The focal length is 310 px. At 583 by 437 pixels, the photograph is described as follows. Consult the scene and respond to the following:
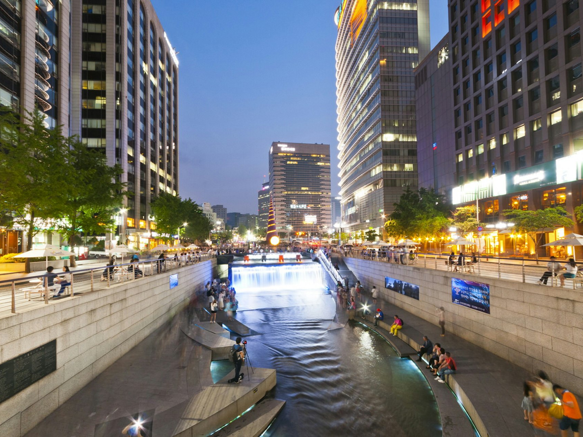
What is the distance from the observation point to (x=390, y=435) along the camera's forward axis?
10452mm

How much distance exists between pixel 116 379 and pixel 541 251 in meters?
44.5

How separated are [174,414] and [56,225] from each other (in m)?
26.2

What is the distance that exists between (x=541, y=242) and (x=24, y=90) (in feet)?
212

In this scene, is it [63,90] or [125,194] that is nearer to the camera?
[125,194]

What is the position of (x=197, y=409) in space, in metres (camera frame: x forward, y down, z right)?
(10.07, 6.11, -3.01)

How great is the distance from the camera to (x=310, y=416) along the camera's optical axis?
38.5 feet

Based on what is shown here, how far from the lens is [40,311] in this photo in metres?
9.87

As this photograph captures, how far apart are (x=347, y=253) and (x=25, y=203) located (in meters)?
39.1

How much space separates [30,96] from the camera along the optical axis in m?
38.4

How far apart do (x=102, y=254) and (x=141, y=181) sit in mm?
33168

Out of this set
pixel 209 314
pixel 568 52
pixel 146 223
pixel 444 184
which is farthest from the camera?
pixel 146 223

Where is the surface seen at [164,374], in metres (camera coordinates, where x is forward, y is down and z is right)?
(13.00, 6.43, -5.23)

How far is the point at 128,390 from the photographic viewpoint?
37.6 feet

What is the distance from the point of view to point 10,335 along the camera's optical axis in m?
8.68

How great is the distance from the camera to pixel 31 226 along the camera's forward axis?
21.6 m

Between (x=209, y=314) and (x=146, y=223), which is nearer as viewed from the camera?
(x=209, y=314)

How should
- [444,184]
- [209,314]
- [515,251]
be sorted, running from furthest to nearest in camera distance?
[444,184], [515,251], [209,314]

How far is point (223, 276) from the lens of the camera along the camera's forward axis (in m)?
50.0

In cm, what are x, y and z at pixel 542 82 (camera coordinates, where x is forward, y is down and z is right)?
(3664, -1585, 2929)

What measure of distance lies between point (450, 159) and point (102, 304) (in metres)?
59.7

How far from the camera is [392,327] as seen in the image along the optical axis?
65.8 feet

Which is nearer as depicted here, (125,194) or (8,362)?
(8,362)
